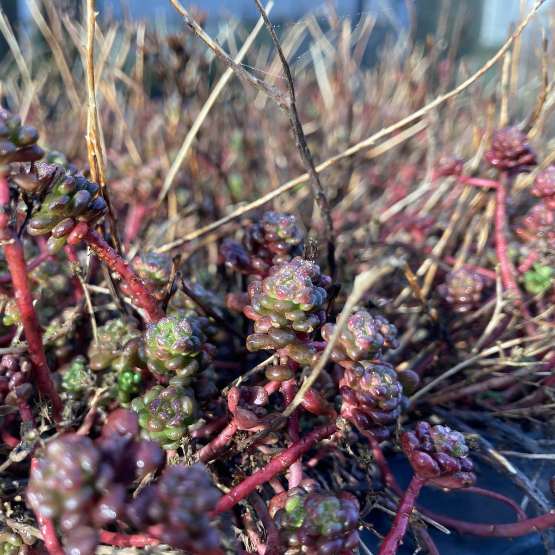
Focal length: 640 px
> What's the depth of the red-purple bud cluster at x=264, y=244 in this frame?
It's roughly 0.143 metres from the lens.
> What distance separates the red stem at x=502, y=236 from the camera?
It's about 0.158 metres away.
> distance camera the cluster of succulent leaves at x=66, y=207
Estimated at 0.110 metres.
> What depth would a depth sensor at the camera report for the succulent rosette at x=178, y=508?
Somewhere near 0.090 metres.
